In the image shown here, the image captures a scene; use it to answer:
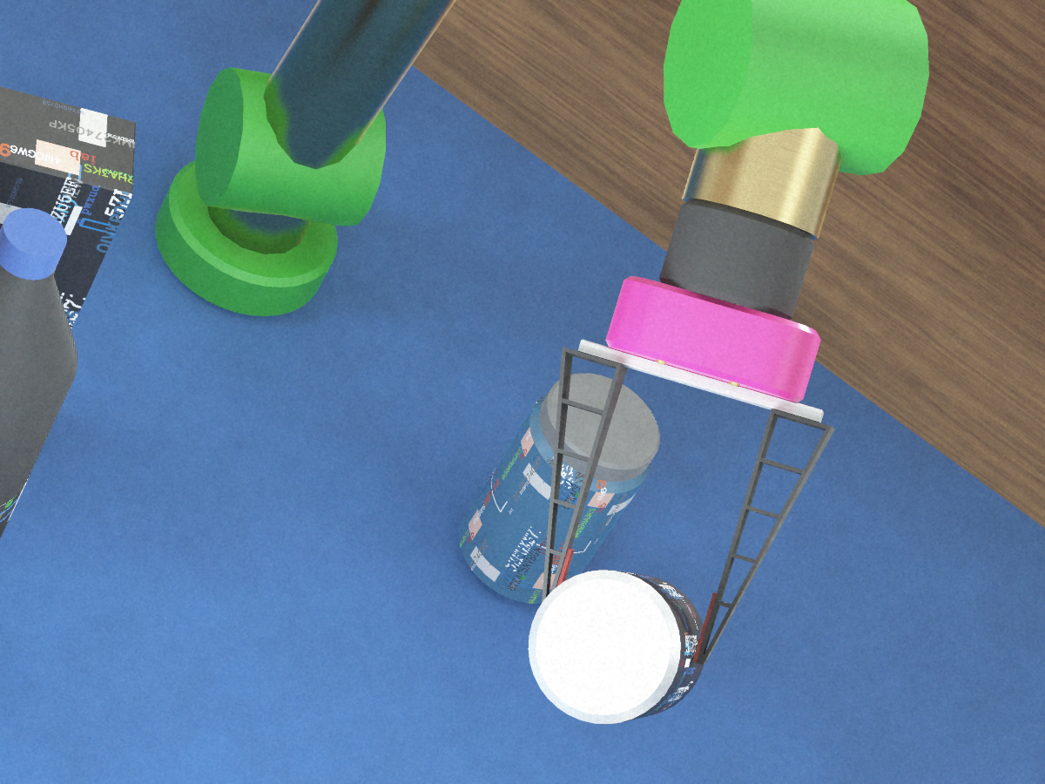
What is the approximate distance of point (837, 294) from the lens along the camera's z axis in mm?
2203

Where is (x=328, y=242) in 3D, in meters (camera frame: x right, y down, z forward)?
(-0.119, -0.092, 1.919)

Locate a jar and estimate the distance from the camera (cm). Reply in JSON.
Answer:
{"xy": [523, 487], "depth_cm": 177.8}

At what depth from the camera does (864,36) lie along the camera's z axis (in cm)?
137.9

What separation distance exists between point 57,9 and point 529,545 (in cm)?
49.9

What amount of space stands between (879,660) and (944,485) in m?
0.176

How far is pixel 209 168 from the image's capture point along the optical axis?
73.19 inches

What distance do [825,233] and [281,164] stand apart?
1.641ft

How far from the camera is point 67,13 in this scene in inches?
79.22

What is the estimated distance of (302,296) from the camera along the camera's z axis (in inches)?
75.07

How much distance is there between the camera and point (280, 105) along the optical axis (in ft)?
5.926

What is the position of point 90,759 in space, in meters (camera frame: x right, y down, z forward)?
(-0.227, 0.193, 1.644)

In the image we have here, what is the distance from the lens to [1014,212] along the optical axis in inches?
82.69

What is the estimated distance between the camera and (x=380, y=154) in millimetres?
1848

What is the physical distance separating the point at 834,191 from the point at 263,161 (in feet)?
1.635

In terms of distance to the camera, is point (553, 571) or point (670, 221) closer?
point (553, 571)

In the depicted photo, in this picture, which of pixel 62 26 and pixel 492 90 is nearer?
pixel 62 26

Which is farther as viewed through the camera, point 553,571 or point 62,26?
point 62,26
